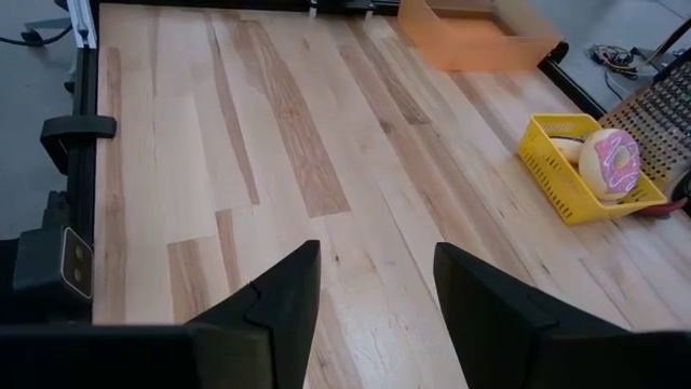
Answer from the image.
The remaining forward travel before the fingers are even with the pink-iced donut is 11.1 in.
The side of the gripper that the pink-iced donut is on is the right.
